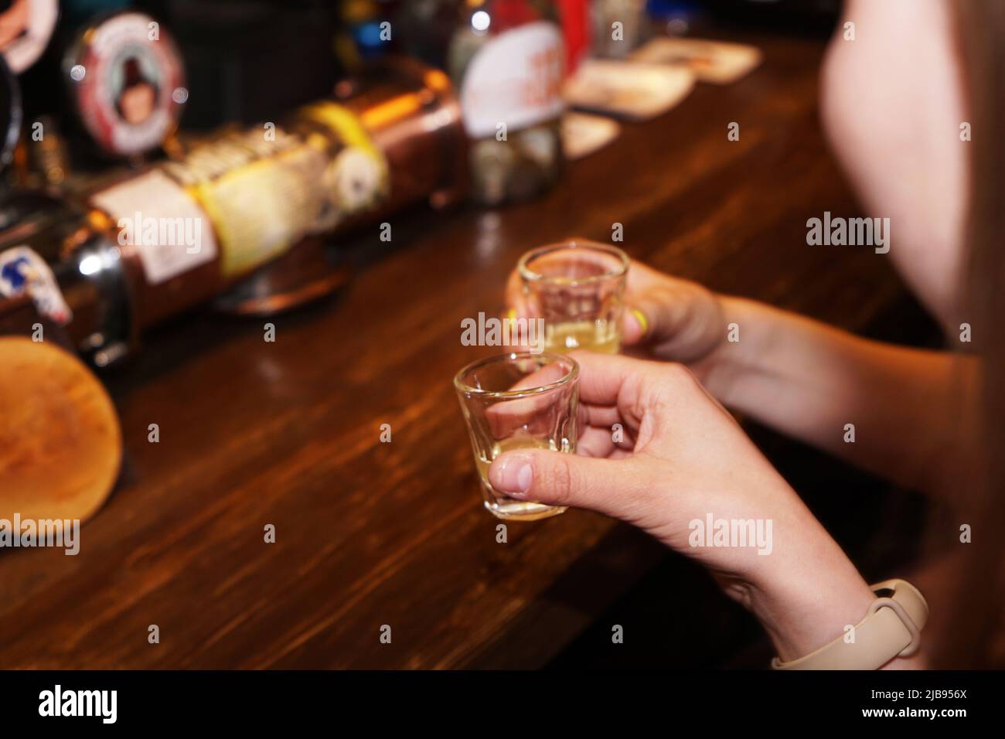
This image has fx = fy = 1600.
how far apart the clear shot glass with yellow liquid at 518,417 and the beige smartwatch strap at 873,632 roughly 0.148 meters
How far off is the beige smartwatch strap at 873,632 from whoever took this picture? roughly 0.570 meters
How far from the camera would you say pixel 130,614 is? roughly 0.597 meters
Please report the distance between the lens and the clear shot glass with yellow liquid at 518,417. roughly 0.574 meters
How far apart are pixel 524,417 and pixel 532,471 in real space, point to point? roughly 0.047 meters
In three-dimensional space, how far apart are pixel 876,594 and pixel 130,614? roughly 0.277 meters
